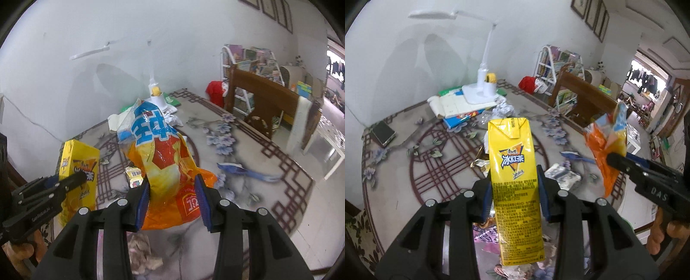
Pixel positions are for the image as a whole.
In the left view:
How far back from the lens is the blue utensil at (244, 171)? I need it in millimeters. Approx. 338 mm.
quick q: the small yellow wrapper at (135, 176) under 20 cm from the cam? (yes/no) No.
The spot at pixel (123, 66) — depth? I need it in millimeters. Approx. 597 mm.
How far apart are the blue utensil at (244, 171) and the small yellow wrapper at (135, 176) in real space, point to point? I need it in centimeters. Approx. 31.0 cm.
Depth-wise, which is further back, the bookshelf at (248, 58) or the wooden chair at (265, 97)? The bookshelf.
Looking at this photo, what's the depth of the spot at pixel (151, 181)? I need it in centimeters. Approx. 10.0 cm.
